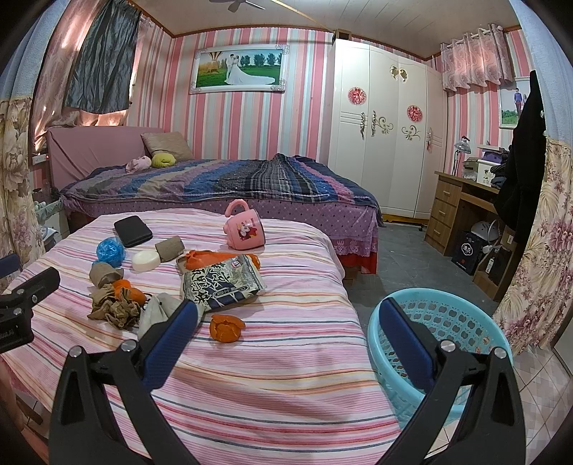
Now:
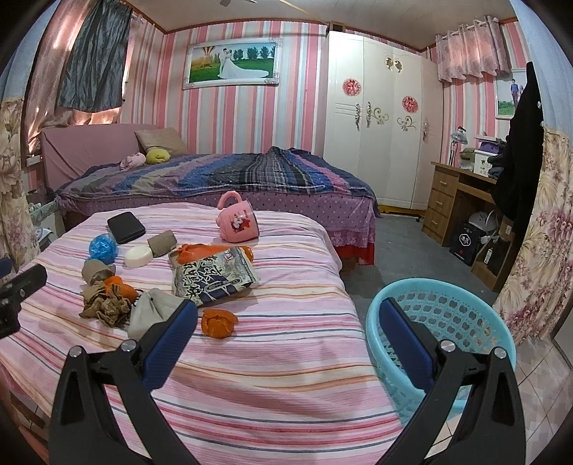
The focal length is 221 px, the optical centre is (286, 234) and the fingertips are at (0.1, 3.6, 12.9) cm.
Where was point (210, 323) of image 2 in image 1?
[219, 329]
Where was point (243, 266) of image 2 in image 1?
[250, 273]
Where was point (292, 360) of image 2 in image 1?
[297, 365]
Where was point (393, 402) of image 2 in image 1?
[392, 407]
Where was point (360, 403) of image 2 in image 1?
[361, 406]
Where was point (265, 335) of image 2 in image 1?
[271, 341]
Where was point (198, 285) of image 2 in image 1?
[206, 291]
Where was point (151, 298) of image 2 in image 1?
[160, 303]
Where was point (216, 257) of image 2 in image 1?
[223, 264]
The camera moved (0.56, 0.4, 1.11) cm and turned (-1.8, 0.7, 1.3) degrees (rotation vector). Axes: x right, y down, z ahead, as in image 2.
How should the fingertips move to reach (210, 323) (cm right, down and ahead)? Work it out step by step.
Match in image 1: (219, 329)
Lens distortion: too large to triangulate
Depth ≈ 21.2 cm
Right of the camera ≈ -8.1 cm
Down from the camera ≈ 9.5 cm
Offset = (right, down, depth) - fingertips = (-8.1, 9.5, 21.2) - (0.1, 3.6, 12.9) = (-8.2, 5.9, 8.3) cm
Between the fingers? no
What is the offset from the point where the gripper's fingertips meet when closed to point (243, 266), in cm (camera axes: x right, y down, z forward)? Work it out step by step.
Match in image 1: (250, 273)
Lens distortion: small
Corrected for the turn = (250, 273) rotated by (1.8, -0.7, -1.3) degrees = (248, 267)
Parallax in x = 248 - 243 = 5 px, too small to triangulate
Depth ≈ 30.4 cm
Right of the camera ≈ -6.1 cm
Down from the camera ≈ 4.4 cm
Offset = (right, down, depth) - fingertips = (-6.1, 4.4, 30.4) - (0.1, 3.6, 12.9) = (-6.2, 0.8, 17.5) cm
Between the fingers? no
